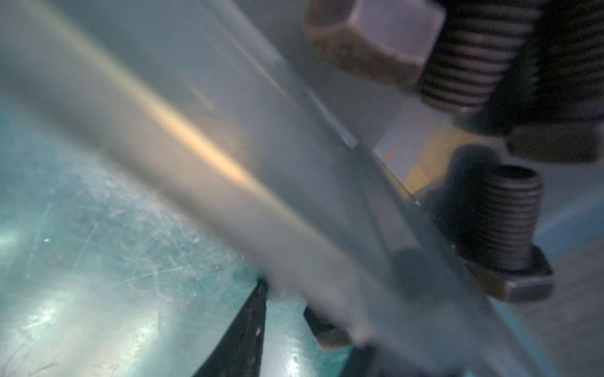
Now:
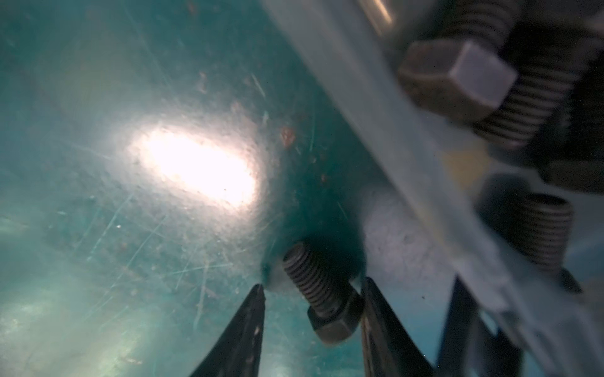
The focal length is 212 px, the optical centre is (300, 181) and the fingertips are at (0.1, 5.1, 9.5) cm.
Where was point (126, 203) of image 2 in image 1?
[47, 214]
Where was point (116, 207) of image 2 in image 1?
[37, 220]
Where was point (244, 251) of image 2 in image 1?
[191, 254]
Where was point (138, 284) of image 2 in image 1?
[89, 295]
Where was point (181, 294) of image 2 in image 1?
[137, 301]
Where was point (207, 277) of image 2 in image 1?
[159, 282]
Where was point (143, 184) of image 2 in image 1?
[59, 192]
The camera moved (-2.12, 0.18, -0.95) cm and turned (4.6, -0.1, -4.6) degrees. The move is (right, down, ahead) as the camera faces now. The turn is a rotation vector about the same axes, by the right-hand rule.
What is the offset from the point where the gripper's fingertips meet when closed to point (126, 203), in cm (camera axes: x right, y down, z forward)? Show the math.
In image 1: (47, 214)
Lens distortion: small
Corrected for the turn = (47, 214) rotated by (-4.6, 0.1, 4.6) degrees = (42, 211)
Parallax in x = 42 - 126 = -84 px
Pixels from centre = 42 - 300 = -258 px
Depth = (focal length * move right - pixels from centre * move ahead) / parallax = (212 * (-2.12) - (-258) * (-0.95)) / (-84) = (-449.44 - 245.1) / (-84) = -694.54 / (-84) = 8.3 cm
Right of the camera = (x - centre x) * depth / focal length = (126 - 300) * 8.3 / 212 = -6.8 cm
Down from the camera = (y - centre y) * depth / focal length = (203 - 181) * 8.3 / 212 = 0.9 cm
Offset = (right, down, depth) - fingertips = (-6.8, 0.9, 8.3) - (0.1, 5.1, 9.5) = (-6.9, -4.2, -1.2) cm
If I closed now, would that point be between the fingertips? no
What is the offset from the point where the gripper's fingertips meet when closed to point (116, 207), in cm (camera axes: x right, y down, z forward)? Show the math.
In image 1: (37, 220)
Lens distortion: small
Corrected for the turn = (37, 220) rotated by (-4.6, 0.1, 4.6) degrees = (31, 216)
Parallax in x = 31 - 116 = -85 px
Pixels from centre = 31 - 300 = -269 px
Depth = (focal length * move right - pixels from centre * move ahead) / parallax = (212 * (-2.12) - (-269) * (-0.95)) / (-85) = (-449.44 - 255.55) / (-85) = -704.99 / (-85) = 8.3 cm
Right of the camera = (x - centre x) * depth / focal length = (116 - 300) * 8.3 / 212 = -7.2 cm
Down from the camera = (y - centre y) * depth / focal length = (207 - 181) * 8.3 / 212 = 1.0 cm
Offset = (right, down, depth) - fingertips = (-7.2, 1.0, 8.3) - (0.1, 5.1, 9.5) = (-7.3, -4.1, -1.2) cm
If I closed now, would that point be between the fingertips? no
